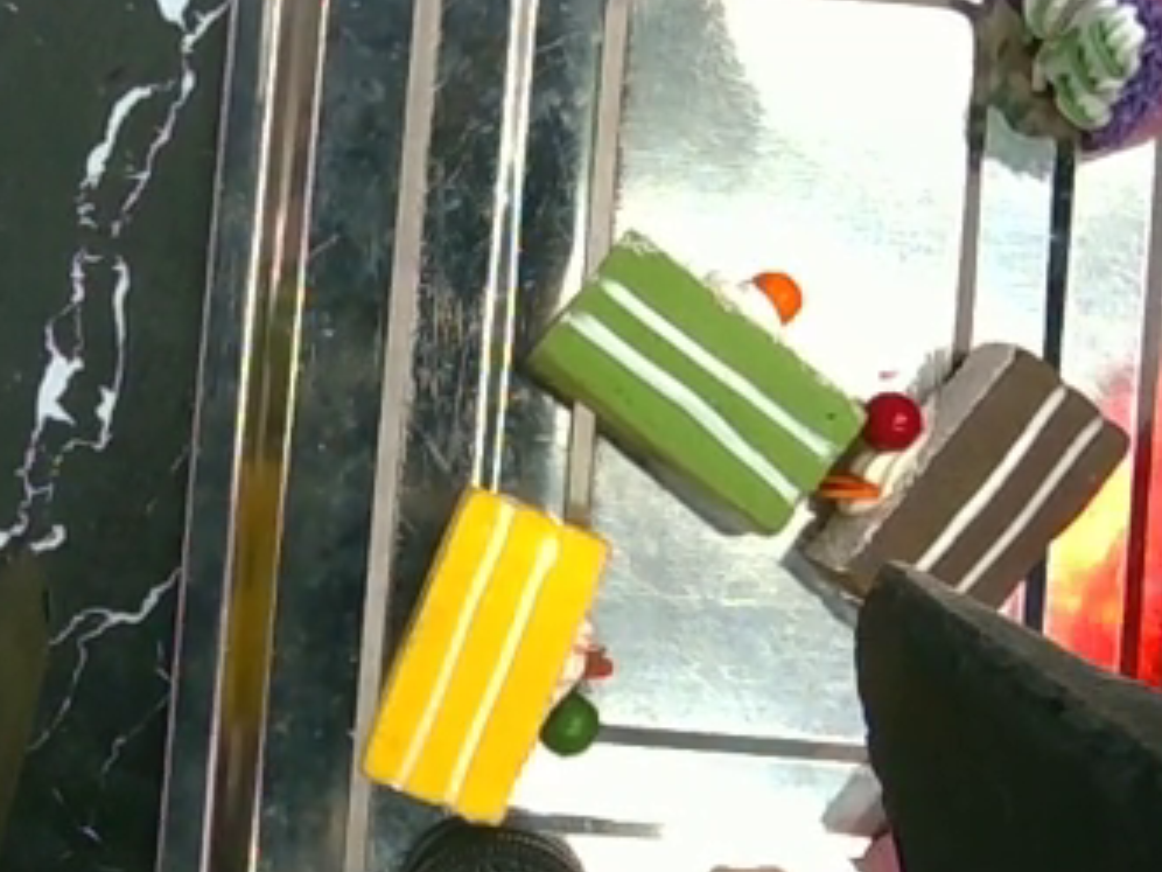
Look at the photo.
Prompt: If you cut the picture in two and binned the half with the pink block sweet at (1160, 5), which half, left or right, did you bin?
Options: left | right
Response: right

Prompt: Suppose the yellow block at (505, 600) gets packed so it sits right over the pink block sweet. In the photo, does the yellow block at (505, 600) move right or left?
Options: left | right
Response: right

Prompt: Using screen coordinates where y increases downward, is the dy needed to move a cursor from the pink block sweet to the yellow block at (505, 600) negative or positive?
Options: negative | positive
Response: positive

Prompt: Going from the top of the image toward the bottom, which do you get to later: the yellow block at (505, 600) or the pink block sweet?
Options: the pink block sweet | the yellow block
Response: the yellow block

